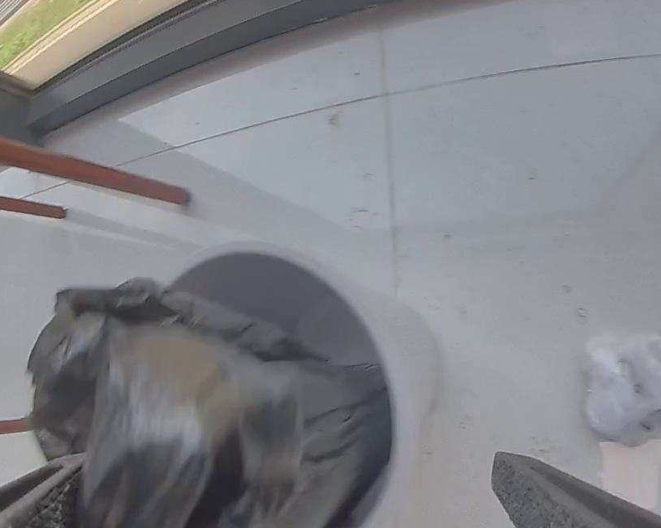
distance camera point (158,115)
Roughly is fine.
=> 0.66 metres
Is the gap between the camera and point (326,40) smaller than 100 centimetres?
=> yes
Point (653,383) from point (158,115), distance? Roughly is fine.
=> 0.76 metres
